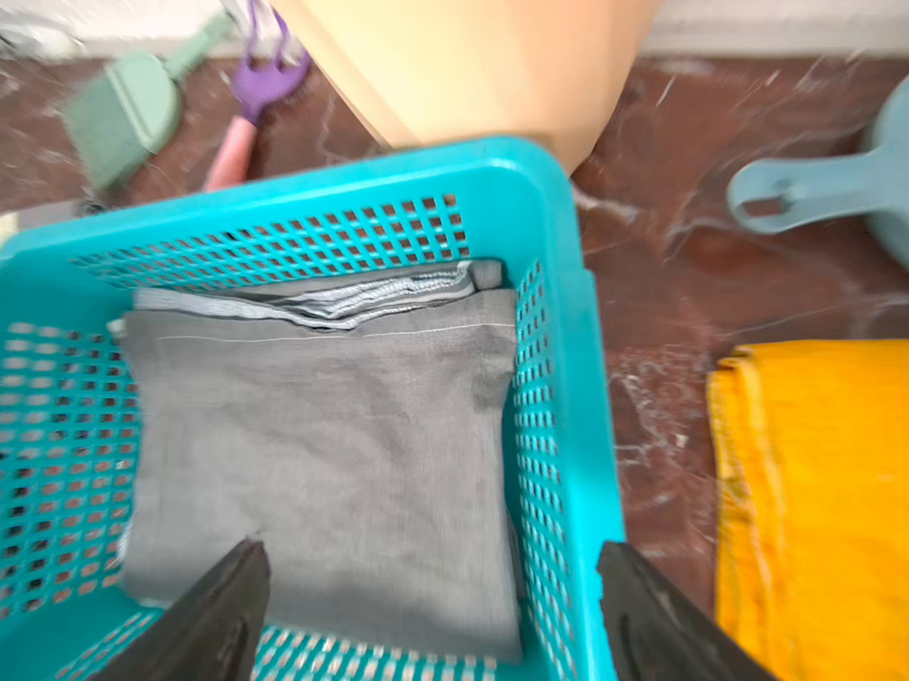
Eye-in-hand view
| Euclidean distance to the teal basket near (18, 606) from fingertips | 30.4 centimetres |
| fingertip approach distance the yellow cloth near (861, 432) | 9.2 centimetres |
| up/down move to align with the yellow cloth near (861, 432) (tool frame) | down 4.1 centimetres |
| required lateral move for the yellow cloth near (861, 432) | right |
